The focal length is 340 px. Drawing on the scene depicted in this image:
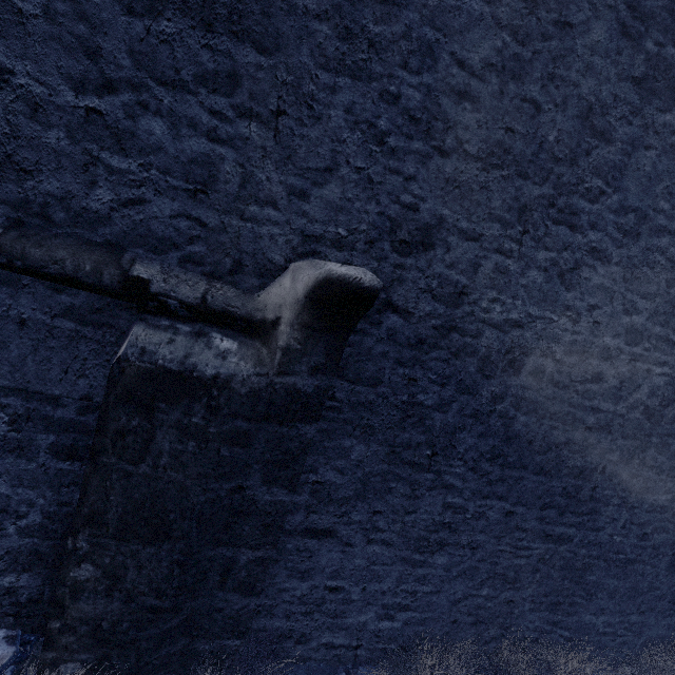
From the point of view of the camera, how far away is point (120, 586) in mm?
2074

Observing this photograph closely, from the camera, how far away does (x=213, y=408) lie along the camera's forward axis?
197cm

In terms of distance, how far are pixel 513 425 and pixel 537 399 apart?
310 mm

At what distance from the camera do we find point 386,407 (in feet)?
8.50

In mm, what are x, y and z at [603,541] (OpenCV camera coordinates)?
(2793, 2140, 3539)

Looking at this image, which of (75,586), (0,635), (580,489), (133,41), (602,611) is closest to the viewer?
(133,41)

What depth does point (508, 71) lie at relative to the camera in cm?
225

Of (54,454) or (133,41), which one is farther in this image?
(54,454)

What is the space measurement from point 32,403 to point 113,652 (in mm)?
1663

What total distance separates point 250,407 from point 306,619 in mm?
2129

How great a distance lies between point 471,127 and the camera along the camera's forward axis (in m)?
2.27

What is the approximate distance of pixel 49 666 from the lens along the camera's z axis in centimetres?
209

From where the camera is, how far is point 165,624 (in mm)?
2199

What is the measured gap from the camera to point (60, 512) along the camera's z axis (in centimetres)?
222

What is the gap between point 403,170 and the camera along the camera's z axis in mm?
2223

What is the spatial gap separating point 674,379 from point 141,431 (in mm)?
4559

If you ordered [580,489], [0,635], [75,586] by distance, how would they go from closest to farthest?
[75,586] < [0,635] < [580,489]

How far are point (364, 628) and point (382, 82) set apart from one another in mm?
4258

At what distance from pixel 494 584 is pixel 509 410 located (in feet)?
5.98

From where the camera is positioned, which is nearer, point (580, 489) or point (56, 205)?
point (56, 205)

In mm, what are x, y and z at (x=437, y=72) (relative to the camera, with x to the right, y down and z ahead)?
(633, -1685, 2145)

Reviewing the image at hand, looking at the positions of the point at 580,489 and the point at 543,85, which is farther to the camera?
the point at 580,489

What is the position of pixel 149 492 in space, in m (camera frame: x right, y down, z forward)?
(-1.11, 0.91, 1.99)
